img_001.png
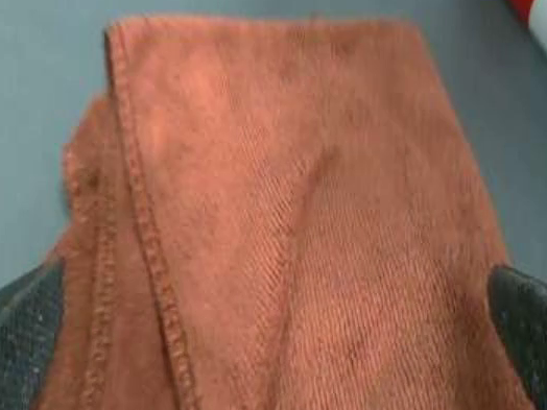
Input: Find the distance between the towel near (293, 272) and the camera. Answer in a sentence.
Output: The depth of the towel near (293, 272) is 13.9 cm.
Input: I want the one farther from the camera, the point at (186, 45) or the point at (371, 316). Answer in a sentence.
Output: Checking the point at (186, 45) against the point at (371, 316), the farther from the camera turns out to be the point at (186, 45).
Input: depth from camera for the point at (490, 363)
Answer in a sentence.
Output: Along the camera's viewing axis, the point at (490, 363) is 12.7 cm out.
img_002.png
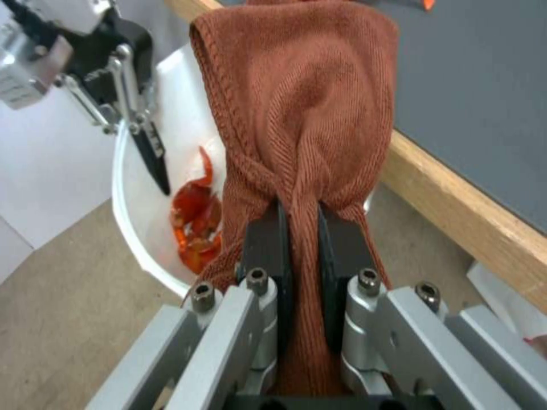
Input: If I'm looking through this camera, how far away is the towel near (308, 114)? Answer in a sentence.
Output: From the lens, the towel near (308, 114) is about 13.5 cm away.
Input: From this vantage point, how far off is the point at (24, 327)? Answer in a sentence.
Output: The point at (24, 327) appears at a camera distance of 80.8 cm.
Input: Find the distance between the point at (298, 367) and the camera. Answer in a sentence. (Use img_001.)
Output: The distance between the camera and the point at (298, 367) comes out to 12.5 cm.
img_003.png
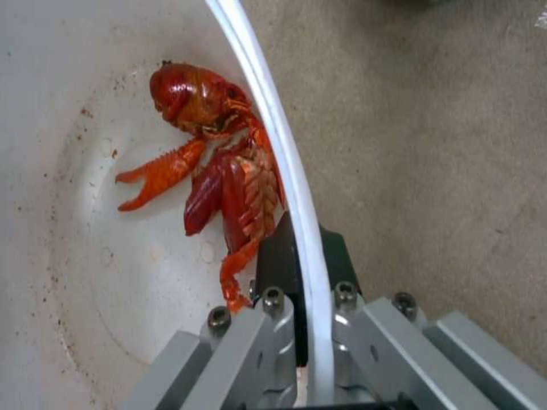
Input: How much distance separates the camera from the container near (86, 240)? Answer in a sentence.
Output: Seen from the camera, the container near (86, 240) lies at a depth of 21.0 cm.
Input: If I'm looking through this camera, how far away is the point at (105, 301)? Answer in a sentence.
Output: In camera coordinates, the point at (105, 301) has a depth of 21.2 cm.
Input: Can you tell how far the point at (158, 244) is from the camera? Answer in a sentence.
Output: The camera is separated from the point at (158, 244) by 20.6 cm.
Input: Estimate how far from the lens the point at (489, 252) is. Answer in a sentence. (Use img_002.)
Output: The point at (489, 252) lies at roughly 13.7 cm from the camera.
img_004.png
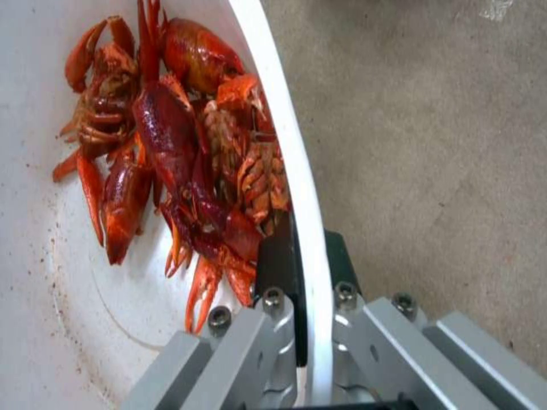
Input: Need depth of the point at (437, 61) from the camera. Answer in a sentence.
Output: The depth of the point at (437, 61) is 60.6 cm.
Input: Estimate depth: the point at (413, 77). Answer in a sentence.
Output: The depth at the point at (413, 77) is 62.4 cm.
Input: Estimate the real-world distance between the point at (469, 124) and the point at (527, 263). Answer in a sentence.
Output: The point at (469, 124) and the point at (527, 263) are 26.4 cm apart.
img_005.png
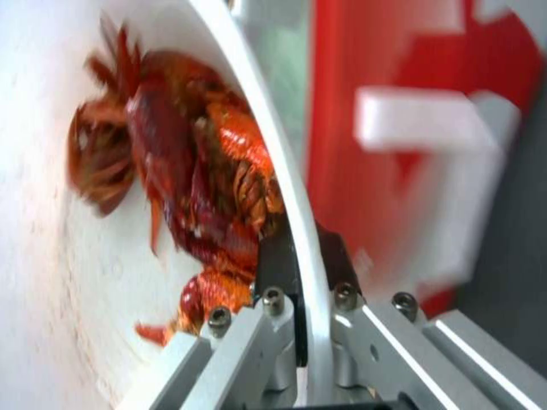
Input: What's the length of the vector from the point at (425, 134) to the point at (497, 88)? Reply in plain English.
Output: Straight-line distance, the point at (425, 134) to the point at (497, 88): 10.9 cm.
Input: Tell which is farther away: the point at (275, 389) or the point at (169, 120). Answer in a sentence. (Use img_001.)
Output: Ranking the point at (275, 389) and the point at (169, 120) by depth, the farther comes out as the point at (169, 120).
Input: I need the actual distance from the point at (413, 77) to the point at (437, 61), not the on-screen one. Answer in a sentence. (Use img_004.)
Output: The point at (413, 77) and the point at (437, 61) sit about 5.2 cm from each other.
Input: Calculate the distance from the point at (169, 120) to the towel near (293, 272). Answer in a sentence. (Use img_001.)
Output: A string stretched from the point at (169, 120) to the towel near (293, 272) would measure 5.8 cm.
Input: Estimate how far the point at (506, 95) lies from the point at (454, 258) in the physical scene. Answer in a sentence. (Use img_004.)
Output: The actual distance between the point at (454, 258) and the point at (506, 95) is close to 28.1 cm.
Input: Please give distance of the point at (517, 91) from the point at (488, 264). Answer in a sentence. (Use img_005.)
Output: The real-world distance between the point at (517, 91) and the point at (488, 264) is approximately 17.2 cm.
